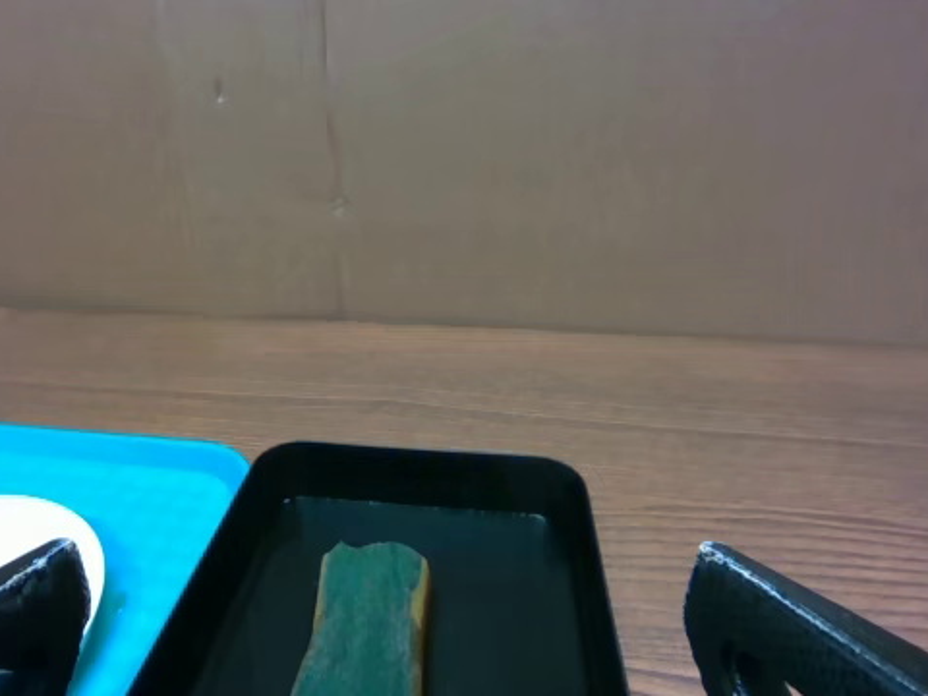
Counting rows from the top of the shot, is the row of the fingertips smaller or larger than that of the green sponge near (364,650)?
smaller
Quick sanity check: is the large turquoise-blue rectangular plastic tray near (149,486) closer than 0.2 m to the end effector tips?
no
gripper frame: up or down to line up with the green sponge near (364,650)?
down
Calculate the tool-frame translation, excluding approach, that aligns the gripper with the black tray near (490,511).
right: 6.2 cm, down: 17.2 cm
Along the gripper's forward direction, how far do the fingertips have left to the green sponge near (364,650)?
approximately 11.4 cm
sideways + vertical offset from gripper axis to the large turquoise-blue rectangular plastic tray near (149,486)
left: 15.4 cm, down: 18.2 cm
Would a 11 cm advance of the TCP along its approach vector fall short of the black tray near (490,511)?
yes
